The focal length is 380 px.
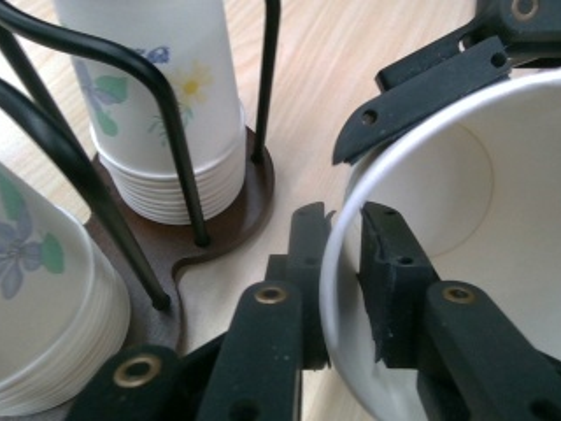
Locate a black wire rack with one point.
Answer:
(228,214)

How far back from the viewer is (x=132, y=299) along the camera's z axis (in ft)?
0.63

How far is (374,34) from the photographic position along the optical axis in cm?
33.0

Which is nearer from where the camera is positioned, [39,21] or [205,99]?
[39,21]

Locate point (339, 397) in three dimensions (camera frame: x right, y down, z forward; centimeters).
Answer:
(2.9, 9.3, 18.7)

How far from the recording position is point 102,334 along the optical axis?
0.516 feet

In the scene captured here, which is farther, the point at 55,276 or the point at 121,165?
the point at 121,165

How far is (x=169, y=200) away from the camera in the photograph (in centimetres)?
19.1

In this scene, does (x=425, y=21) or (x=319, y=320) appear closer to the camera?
(x=319, y=320)

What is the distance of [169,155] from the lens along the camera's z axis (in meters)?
0.16

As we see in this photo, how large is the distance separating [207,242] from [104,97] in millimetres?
91

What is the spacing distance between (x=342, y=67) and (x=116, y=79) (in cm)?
21.3

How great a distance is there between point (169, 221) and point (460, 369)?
0.585ft

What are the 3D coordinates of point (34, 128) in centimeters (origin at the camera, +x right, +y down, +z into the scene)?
(-5.8, -1.9, 9.4)

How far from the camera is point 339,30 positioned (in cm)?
32.8

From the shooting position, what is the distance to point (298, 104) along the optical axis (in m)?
0.28

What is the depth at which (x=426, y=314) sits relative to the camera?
0.07 metres

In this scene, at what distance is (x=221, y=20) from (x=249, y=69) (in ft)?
0.53
